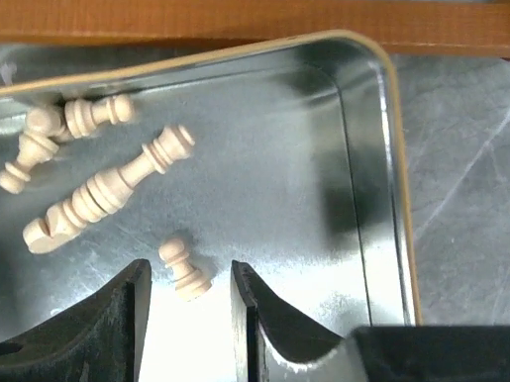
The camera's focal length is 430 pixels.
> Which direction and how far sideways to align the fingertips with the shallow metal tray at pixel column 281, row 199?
right 0.041 metres
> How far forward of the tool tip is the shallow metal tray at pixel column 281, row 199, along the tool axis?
0.054 metres
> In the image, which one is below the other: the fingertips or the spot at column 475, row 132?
the fingertips
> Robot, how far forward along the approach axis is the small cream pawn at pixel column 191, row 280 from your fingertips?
0.020 metres
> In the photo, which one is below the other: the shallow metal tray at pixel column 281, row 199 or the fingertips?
the fingertips
